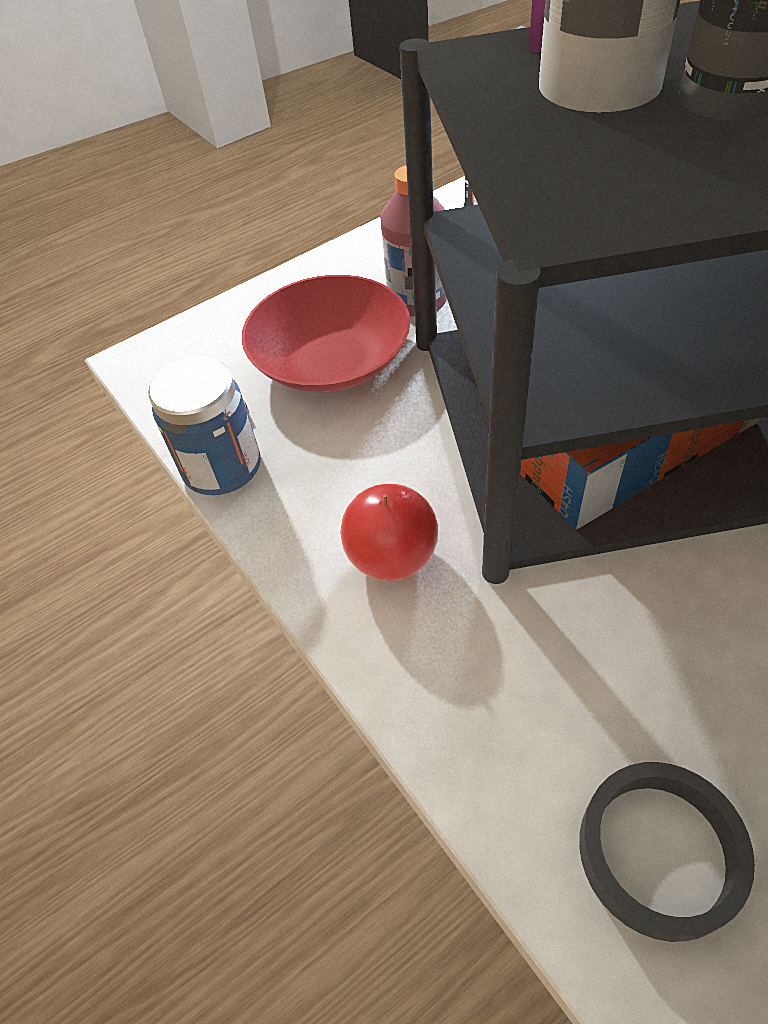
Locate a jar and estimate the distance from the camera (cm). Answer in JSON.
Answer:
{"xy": [205, 425], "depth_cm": 57.6}

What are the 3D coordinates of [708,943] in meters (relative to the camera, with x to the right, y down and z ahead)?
(0.183, 0.243, 0.417)

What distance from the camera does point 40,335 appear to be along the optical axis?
2.105 m

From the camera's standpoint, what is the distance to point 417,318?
2.323ft

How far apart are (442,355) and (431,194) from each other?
0.500ft

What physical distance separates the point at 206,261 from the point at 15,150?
3.607 ft

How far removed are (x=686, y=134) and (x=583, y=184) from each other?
7.9 cm

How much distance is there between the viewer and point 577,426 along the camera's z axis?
469 mm

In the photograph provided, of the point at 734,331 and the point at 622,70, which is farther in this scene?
the point at 734,331

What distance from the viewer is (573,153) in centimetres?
41.9

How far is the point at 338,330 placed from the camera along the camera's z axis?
2.490 ft

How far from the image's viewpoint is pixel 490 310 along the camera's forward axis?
1.787ft

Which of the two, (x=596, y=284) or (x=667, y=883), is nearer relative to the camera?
(x=667, y=883)

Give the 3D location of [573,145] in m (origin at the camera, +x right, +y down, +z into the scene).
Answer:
(0.109, -0.211, 0.425)

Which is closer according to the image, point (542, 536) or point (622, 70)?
point (622, 70)

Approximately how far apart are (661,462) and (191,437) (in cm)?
36.8

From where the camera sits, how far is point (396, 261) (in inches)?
28.48

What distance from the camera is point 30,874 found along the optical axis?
1230 mm
